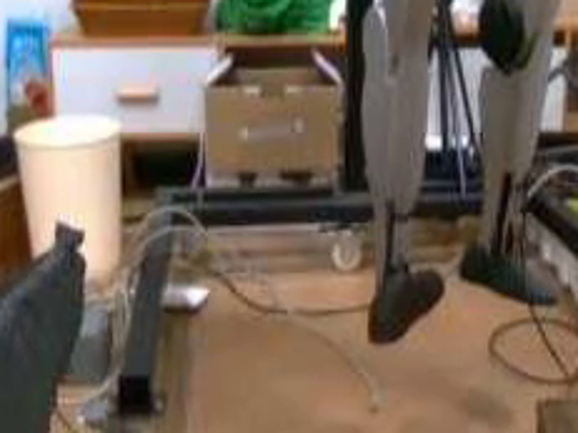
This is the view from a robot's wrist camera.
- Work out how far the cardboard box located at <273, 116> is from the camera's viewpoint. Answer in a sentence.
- From the lens, the cardboard box located at <273, 116> is about 2.134 meters away.
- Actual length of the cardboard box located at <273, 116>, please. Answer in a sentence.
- The true length of the cardboard box located at <273, 116>, not its pixel size, is 0.348 meters.
